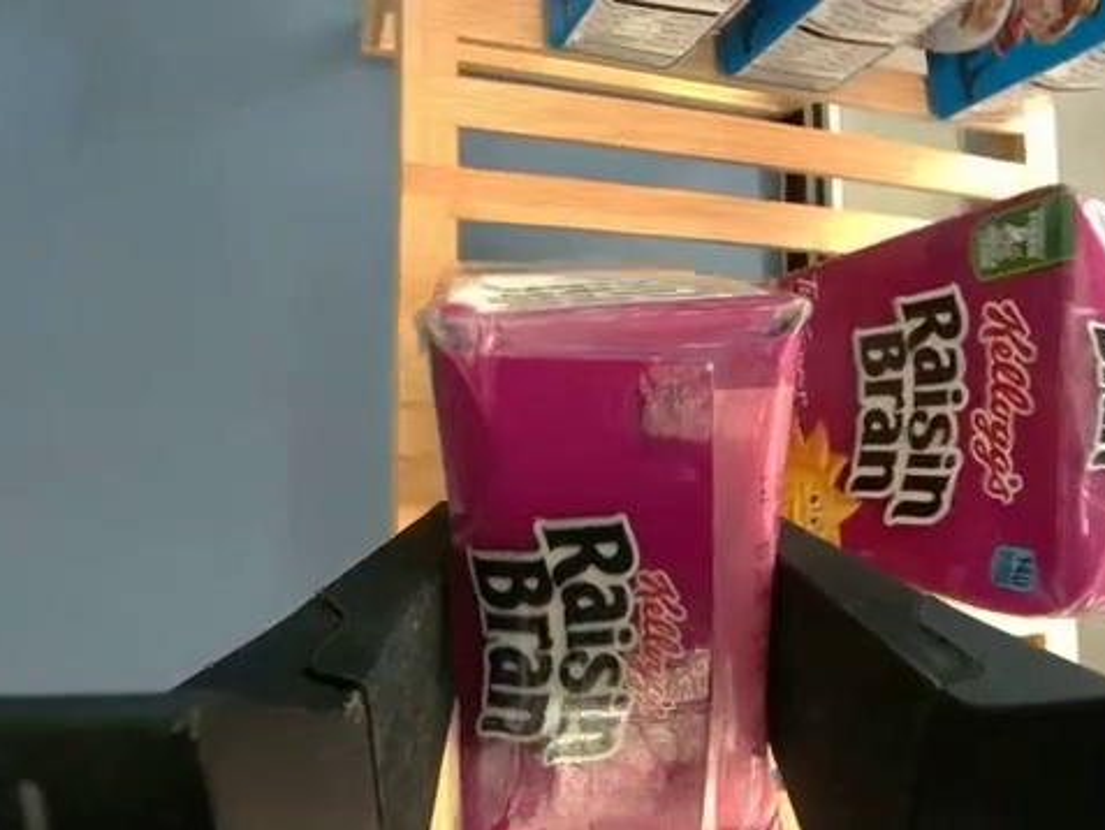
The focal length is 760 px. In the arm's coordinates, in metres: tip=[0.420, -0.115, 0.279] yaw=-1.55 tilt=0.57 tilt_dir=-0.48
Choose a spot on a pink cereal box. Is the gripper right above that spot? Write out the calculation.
Pink cereal box: at (1032, 418)
Where the gripper would land: (614, 543)
Error right in the picture ≈ 0.072 m
Error up in the picture ≈ 0.019 m
Picture right, in the arm's axes = (cos(yaw), sin(yaw)) = (cos(-1.55), sin(-1.55)) = (0.021, -1.000)
Picture up, in the arm's axes = (-sin(yaw), cos(yaw)) = (1.000, 0.021)
Move = error right * picture right + error up * picture up = 0.072 * (0.021, -1.000) + 0.019 * (1.000, 0.021) = (0.021, -0.072) m
Goal = tip + move = (0.420, -0.115) + (0.021, -0.072) = (0.441, -0.187) m
Distance to move = sqrt(0.021^2 + (-0.072)^2) = 0.075 m
Lined up (within 0.02 m)? 0.075 >= 0.02, so no
